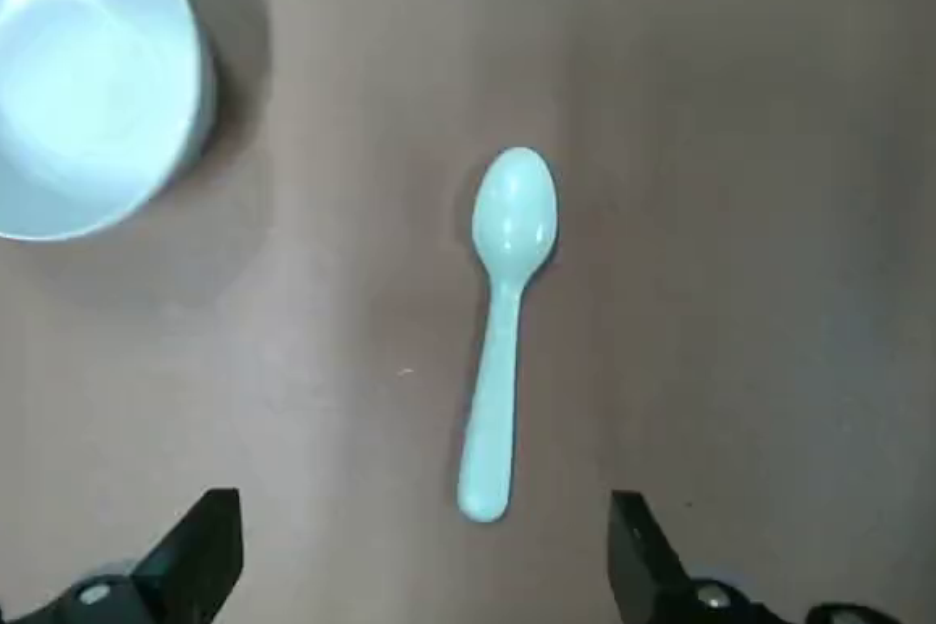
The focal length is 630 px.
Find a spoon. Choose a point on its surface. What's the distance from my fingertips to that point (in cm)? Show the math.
Where the fingertips would meet: pixel (428, 501), depth ≈ 15.6 cm
Spoon: pixel (514, 209), depth ≈ 26.5 cm
Ahead = object depth - fingertip depth = 26.5 - 15.6 = 10.9 cm
Right of the fingertips ≈ 3.1 cm
Down from the fingertips ≈ -8.8 cm
Distance = √(ahead² + right² + down²) = √(10.9² + 3.1² + (-8.8)²) = 14.3 cm
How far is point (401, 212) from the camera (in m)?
0.27
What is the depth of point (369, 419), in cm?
28.6
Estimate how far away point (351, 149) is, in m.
0.27
